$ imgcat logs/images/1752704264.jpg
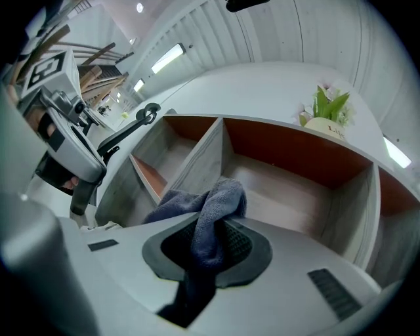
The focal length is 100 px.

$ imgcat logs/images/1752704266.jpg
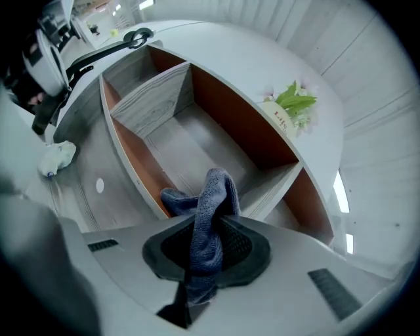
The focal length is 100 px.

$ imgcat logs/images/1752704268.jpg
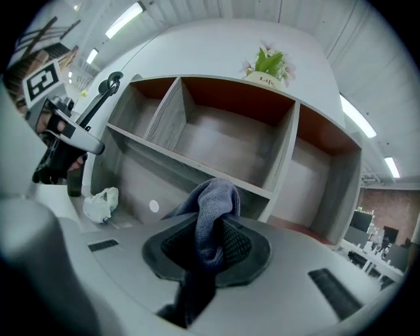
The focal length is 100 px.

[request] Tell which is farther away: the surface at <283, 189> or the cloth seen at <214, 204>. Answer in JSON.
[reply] {"value": "surface at <283, 189>"}
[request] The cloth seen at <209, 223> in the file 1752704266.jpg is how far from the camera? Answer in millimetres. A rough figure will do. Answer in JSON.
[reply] {"value_mm": 90}
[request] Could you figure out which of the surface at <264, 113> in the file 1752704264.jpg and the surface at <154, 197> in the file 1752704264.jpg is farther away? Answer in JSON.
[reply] {"value": "surface at <264, 113> in the file 1752704264.jpg"}
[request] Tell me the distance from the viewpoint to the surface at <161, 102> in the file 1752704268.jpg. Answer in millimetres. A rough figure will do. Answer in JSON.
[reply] {"value_mm": 222}
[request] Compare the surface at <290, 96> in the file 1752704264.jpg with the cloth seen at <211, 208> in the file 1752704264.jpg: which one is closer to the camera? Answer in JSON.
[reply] {"value": "cloth seen at <211, 208> in the file 1752704264.jpg"}
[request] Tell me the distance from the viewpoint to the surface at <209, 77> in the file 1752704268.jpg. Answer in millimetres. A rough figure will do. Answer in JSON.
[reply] {"value_mm": 199}
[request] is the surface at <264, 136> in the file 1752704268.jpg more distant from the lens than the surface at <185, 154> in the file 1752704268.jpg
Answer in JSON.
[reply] {"value": false}
